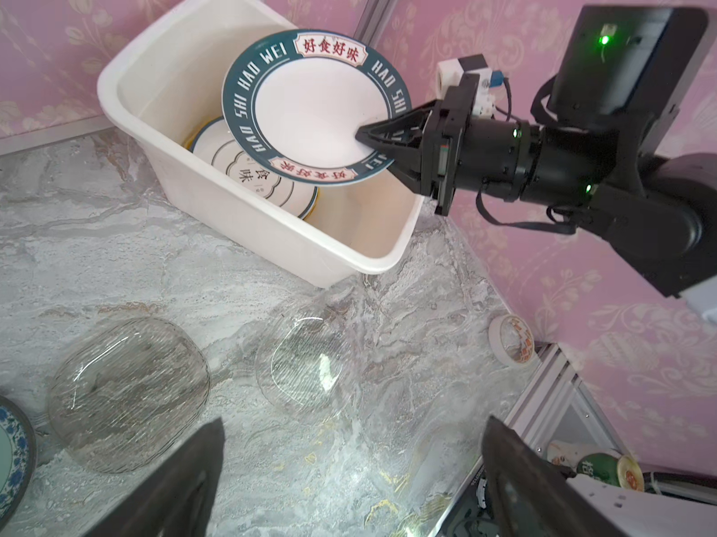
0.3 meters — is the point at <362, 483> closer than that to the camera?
no
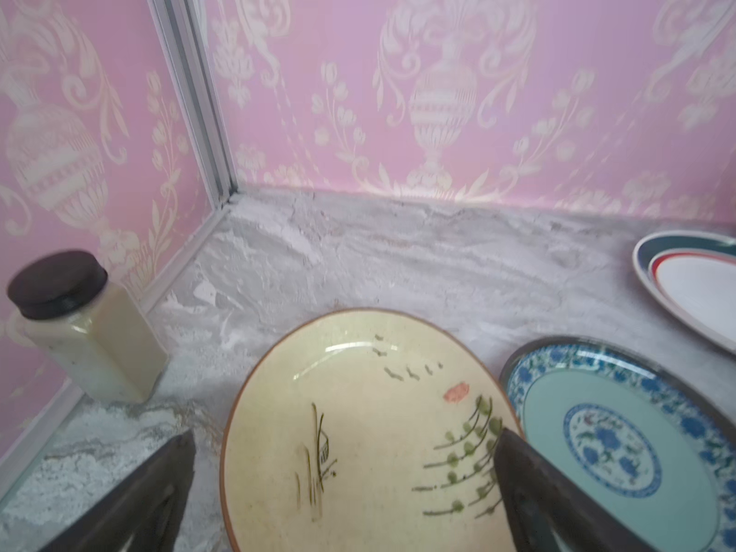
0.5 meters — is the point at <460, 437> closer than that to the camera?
yes
